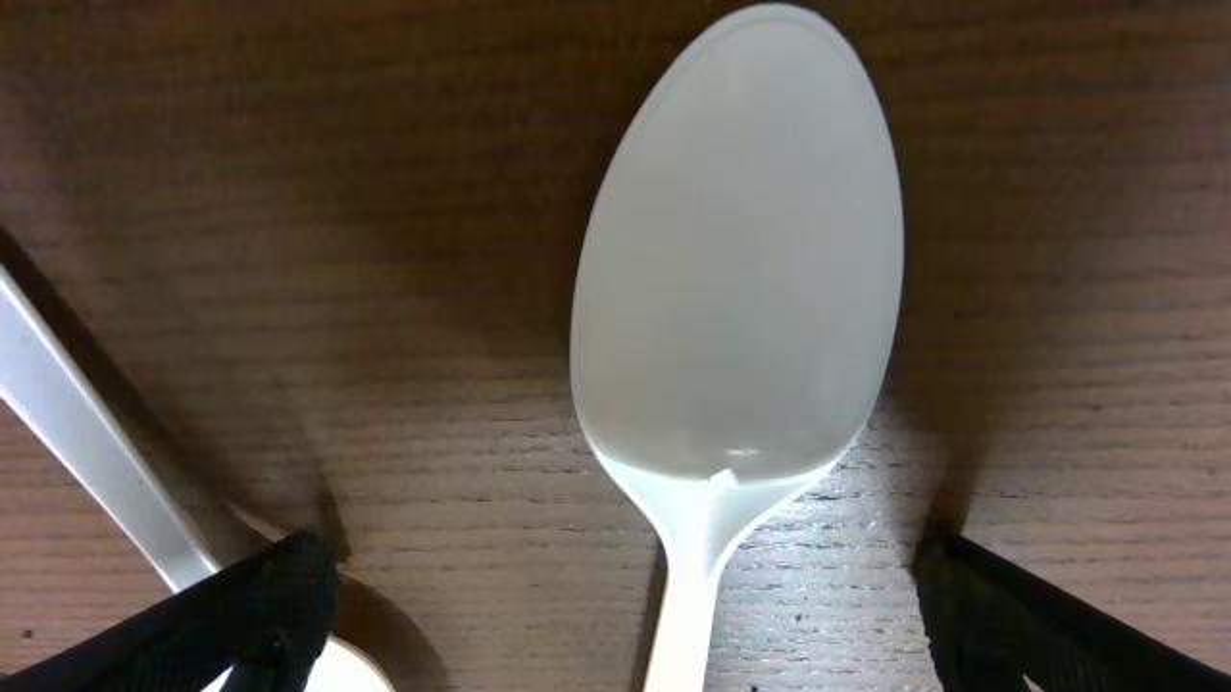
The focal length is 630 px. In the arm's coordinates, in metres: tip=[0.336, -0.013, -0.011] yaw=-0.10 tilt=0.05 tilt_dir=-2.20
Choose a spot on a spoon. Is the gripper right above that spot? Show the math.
Spoon: at (741, 268)
Spot straight below the gripper: (615, 550)
Offset right in the image ≈ 0.014 m
Offset up in the image ≈ 0.050 m
Image right, in the arm's axes = (cos(yaw), sin(yaw)) = (cos(-0.10), sin(-0.10)) = (0.995, -0.100)
Image up, in the arm's axes = (-sin(yaw), cos(yaw)) = (0.100, 0.995)
Move = offset right × image right + offset up × image up = 0.014 × (0.995, -0.100) + 0.050 × (0.100, 0.995) = (0.019, 0.048) m
Target = tip + move = (0.336, -0.013) + (0.019, 0.048) = (0.355, 0.035) m
Length of the move = √(0.019² + 0.048²) = 0.052 m
Lined up (within 0.02 m)? 0.052 ≥ 0.02, so no
